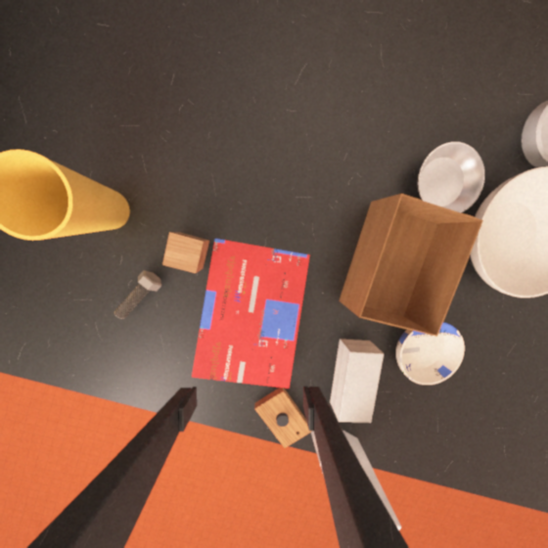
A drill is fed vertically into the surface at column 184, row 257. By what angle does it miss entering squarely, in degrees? 0 degrees
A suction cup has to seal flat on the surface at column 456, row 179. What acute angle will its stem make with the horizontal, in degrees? 90 degrees
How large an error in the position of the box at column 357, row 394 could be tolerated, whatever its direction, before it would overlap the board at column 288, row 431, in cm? 5 centimeters
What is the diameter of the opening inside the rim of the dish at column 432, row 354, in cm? 9 centimeters
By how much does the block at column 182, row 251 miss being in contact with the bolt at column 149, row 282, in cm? 3 centimeters
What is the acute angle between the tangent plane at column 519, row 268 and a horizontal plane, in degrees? 28 degrees
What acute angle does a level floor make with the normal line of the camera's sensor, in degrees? 79 degrees
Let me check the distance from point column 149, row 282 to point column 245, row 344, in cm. 14 centimeters
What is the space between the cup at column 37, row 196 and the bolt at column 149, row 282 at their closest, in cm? 6 centimeters
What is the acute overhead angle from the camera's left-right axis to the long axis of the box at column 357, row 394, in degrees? 84 degrees
